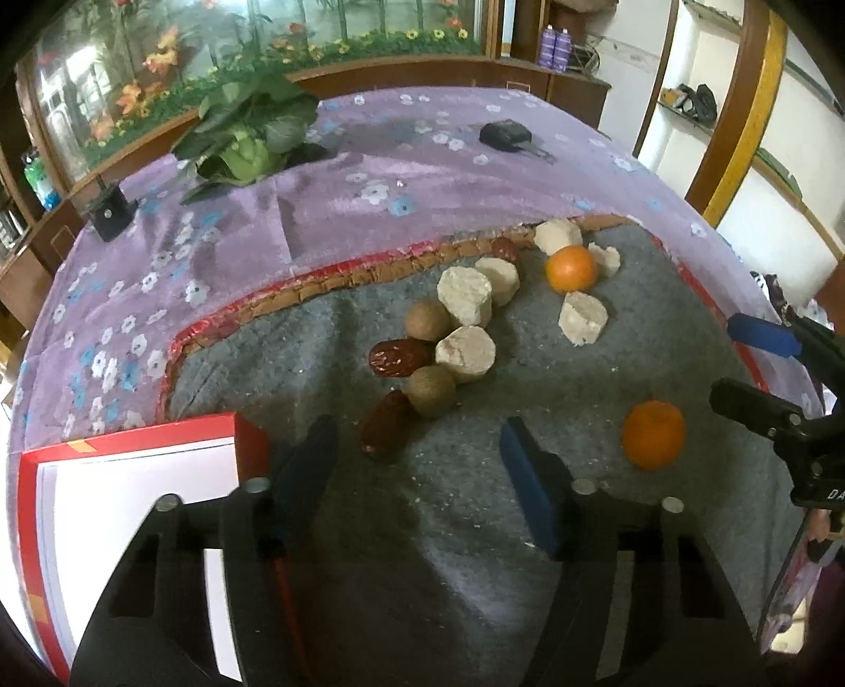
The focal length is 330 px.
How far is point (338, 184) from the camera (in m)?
0.26
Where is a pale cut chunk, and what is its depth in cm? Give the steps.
Position in the image: (468, 351)
Edge pixels: (448, 335), (486, 372)
Apparent size = √((486 − 448)² + (372 − 335)²) = 53 px
True size ≈ 2.5 cm
Distance from the camera = focal length × true size ÷ apparent size = 330 × 2.5 ÷ 53 = 15.6 cm
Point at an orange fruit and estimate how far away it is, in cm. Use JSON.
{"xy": [655, 428], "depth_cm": 11.5}
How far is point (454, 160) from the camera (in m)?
0.29
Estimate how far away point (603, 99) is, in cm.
102.8
